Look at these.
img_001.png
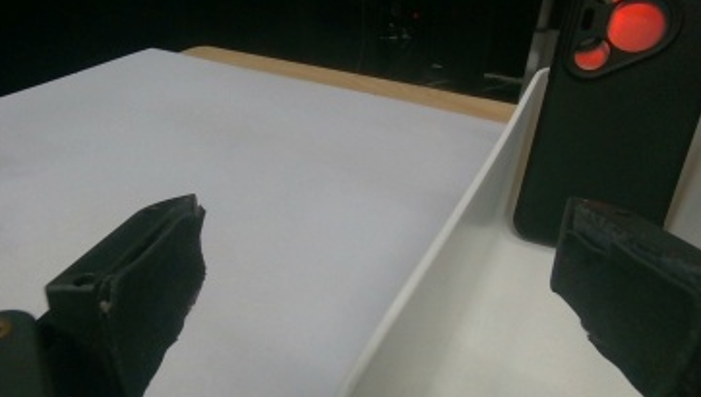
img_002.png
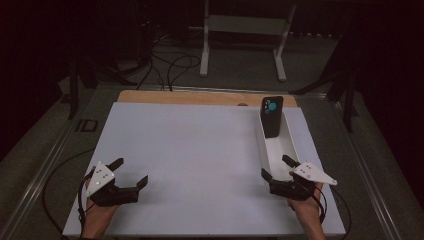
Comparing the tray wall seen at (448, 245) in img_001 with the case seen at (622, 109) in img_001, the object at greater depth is the case.
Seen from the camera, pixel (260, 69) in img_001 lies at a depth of 0.609 metres.
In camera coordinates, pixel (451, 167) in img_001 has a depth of 0.355 metres.
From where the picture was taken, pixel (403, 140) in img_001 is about 0.393 metres away.
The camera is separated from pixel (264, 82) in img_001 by 0.519 metres.
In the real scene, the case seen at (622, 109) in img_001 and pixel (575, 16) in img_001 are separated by 0.058 metres, point to point.
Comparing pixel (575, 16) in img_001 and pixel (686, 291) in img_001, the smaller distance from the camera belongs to pixel (686, 291) in img_001.
